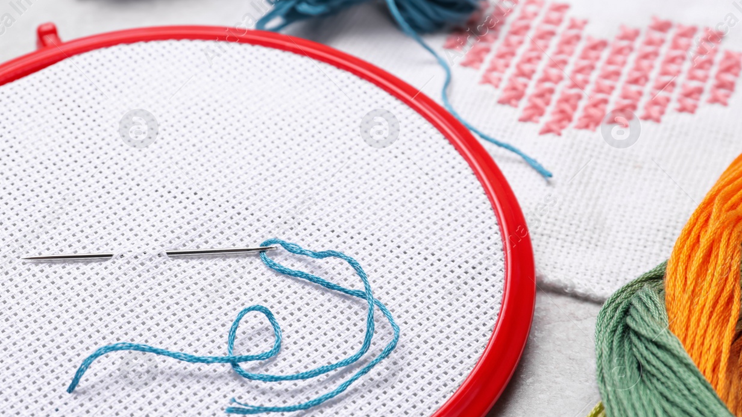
Question: Find the distance between the blue thread loop at pixel (277,337) and the camera. In m, please.
Answer: The camera sees the blue thread loop at pixel (277,337) at a depth of 0.229 m.

Question: How far off is the white aida fabric at pixel (144,209) from whoever took this picture? In m, please.
Answer: Looking through the camera, the white aida fabric at pixel (144,209) is about 0.245 m away.

Question: what depth is the surface at (571,244) at
In m, please.
Answer: Seen from the camera, the surface at (571,244) lies at a depth of 0.259 m.

Question: Looking at this photo, what's the depth of the surface at (61,105)? In m, please.
Answer: In camera coordinates, the surface at (61,105) has a depth of 0.259 m.

Question: what is distance of the surface at (120,174) to the camera
In m, please.
Answer: The photo places the surface at (120,174) at a depth of 0.249 m.

Question: Distance of the surface at (251,301) from the lens? In m, please.
Answer: The camera is separated from the surface at (251,301) by 0.236 m.

Question: I want to know how far the white aida fabric at pixel (144,209) is from the blue thread loop at pixel (277,337). In m, please.
Answer: The actual distance between the white aida fabric at pixel (144,209) and the blue thread loop at pixel (277,337) is close to 0.037 m.

Question: What distance separates the surface at (251,301) from the surface at (120,174)? In m, please.
Answer: A straight line from the surface at (251,301) to the surface at (120,174) would be 0.037 m long.

